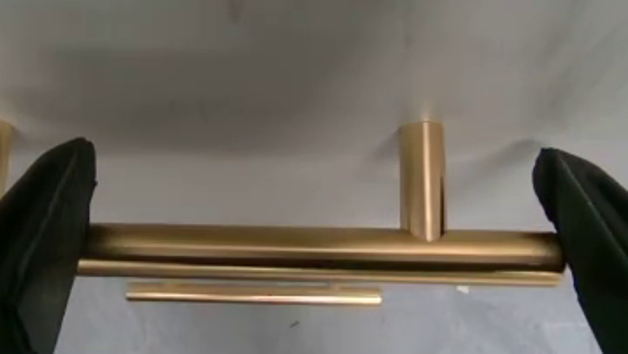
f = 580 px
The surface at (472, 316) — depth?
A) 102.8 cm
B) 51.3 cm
B) 51.3 cm
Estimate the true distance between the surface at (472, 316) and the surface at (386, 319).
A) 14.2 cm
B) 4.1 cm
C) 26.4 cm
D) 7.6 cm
D) 7.6 cm
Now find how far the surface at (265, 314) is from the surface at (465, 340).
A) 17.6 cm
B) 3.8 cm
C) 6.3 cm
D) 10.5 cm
A) 17.6 cm
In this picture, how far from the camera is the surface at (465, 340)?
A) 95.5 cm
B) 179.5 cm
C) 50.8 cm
C) 50.8 cm
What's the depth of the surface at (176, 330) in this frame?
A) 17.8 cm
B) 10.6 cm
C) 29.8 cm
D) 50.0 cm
D) 50.0 cm
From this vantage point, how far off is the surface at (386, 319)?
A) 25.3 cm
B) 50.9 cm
B) 50.9 cm
